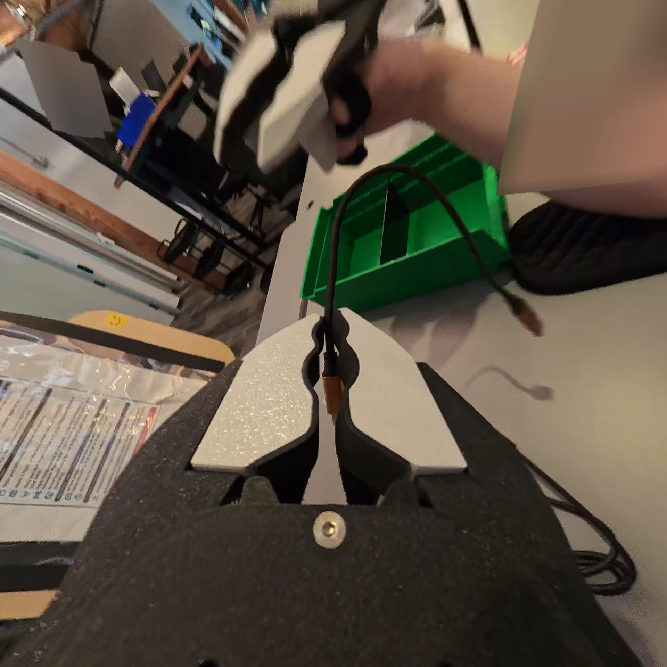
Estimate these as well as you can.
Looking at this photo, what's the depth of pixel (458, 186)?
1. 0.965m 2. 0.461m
2. 0.461m
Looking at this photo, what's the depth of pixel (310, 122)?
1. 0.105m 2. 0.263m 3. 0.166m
3. 0.166m
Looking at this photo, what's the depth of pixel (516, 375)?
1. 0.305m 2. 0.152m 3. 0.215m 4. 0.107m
1. 0.305m
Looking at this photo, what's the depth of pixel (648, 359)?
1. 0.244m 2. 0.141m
1. 0.244m
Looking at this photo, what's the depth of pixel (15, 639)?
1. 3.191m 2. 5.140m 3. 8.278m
1. 3.191m
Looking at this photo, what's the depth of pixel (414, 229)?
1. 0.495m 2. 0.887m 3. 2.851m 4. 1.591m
1. 0.495m
